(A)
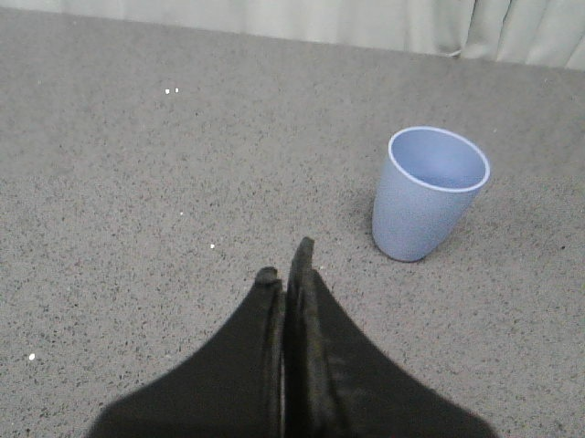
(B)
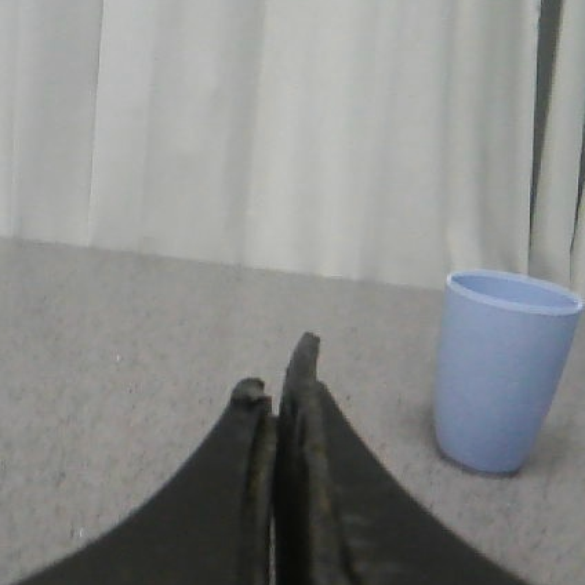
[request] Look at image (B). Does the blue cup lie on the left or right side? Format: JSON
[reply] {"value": "right"}
